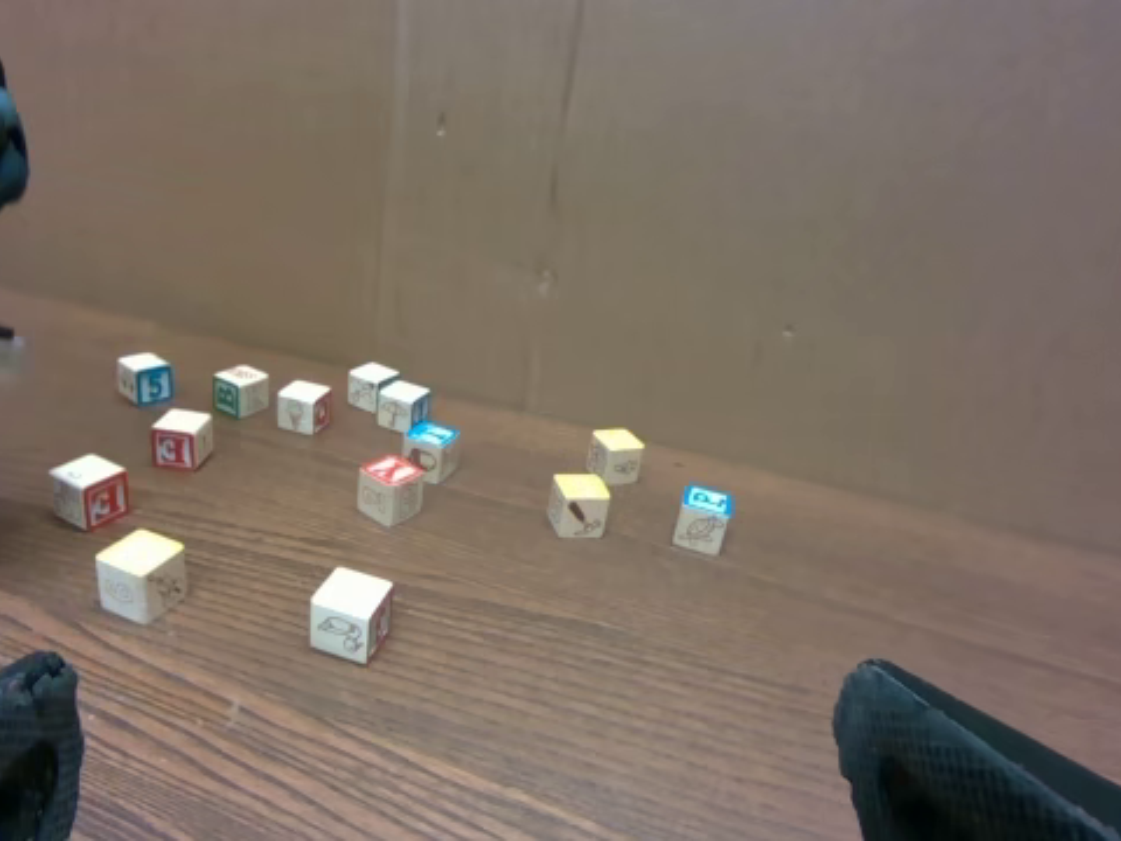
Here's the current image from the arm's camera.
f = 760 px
If you number the objects in this photo along a horizontal line so that the red-lettered cube at x=92, y=482 gets a smaller number than the red-marked cube at x=393, y=477, do you start counting from the right or left? -> left
If a marble started at the red-lettered cube at x=92, y=482 and rolled straight toward the right edge of the photo, would it cross the photo's centre line? -> yes
